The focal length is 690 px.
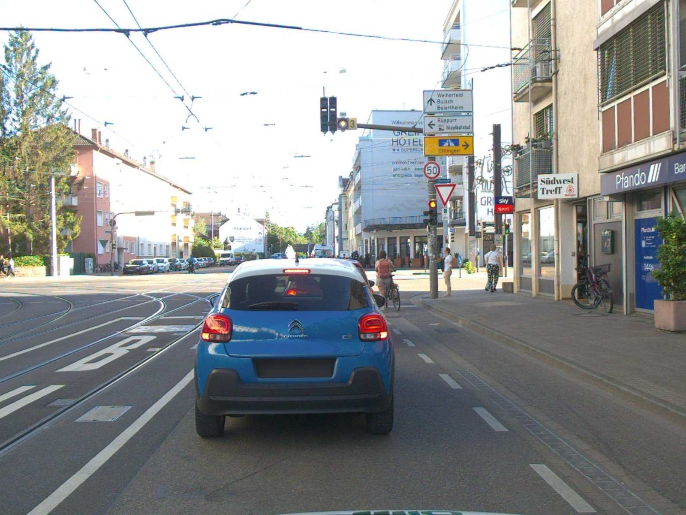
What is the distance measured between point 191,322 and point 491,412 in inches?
401

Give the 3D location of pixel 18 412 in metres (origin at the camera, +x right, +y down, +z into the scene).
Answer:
(-3.21, 1.46, 7.00)

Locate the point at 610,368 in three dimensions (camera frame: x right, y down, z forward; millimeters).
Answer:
(3277, 1300, 8365)

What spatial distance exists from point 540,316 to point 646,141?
4.19 m

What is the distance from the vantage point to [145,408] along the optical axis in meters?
7.04

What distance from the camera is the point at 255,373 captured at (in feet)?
18.0

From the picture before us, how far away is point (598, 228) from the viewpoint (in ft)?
54.0

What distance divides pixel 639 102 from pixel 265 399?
1034 centimetres

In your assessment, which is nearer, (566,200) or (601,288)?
(601,288)

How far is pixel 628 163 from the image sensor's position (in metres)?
13.3

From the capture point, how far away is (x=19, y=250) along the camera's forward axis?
2738 inches

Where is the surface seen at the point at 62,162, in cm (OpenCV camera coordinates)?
(-2359, -760, 5922)

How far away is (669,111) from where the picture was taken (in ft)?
38.7

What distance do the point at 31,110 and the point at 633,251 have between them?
54.2 m

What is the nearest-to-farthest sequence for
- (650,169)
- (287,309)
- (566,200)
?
1. (287,309)
2. (650,169)
3. (566,200)

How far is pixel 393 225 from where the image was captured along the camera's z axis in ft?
224

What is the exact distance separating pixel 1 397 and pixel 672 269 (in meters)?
9.96

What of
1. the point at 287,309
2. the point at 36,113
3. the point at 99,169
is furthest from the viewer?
the point at 99,169

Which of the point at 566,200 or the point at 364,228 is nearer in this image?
the point at 566,200

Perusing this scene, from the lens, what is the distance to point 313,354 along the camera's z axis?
5539 millimetres

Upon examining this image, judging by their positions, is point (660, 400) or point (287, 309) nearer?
point (287, 309)

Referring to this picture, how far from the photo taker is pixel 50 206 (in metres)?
61.9

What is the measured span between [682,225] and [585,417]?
614 centimetres
